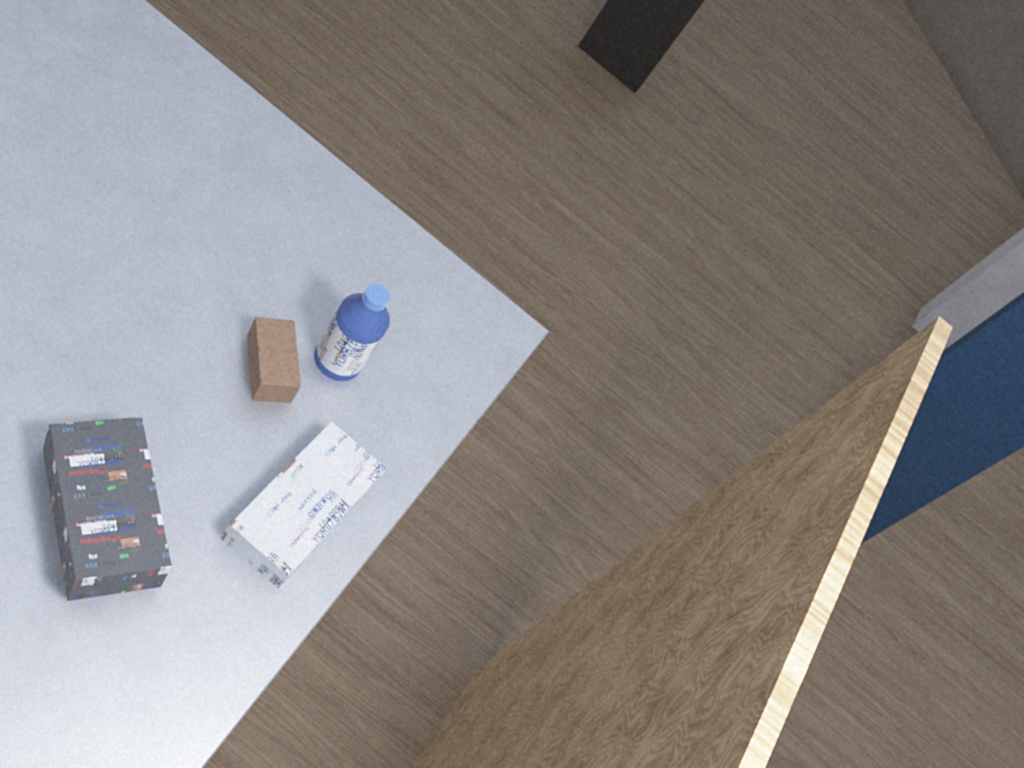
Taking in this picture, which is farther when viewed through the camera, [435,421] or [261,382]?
[435,421]

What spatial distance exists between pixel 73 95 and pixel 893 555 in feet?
7.612

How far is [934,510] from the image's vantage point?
3.234 meters

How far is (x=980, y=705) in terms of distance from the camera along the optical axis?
2.962 metres

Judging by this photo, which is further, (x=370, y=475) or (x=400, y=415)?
(x=400, y=415)

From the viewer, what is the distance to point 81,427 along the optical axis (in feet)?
4.188

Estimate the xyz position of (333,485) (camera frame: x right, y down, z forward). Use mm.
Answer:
(-206, 117, 1391)

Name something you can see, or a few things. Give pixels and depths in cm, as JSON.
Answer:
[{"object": "bottle", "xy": [353, 333], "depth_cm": 142.9}]

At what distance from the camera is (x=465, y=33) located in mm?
3380

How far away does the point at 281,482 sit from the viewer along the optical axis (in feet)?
4.478

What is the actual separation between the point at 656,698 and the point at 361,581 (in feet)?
4.006

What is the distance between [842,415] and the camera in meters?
1.445

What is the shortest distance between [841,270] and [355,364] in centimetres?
241.3

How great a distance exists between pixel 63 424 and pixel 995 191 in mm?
3652

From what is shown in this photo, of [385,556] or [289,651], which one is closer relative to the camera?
[289,651]

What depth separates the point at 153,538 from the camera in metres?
1.250

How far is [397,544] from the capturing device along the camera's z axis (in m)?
2.499

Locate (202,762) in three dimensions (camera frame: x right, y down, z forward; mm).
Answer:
(-314, 383, 1221)
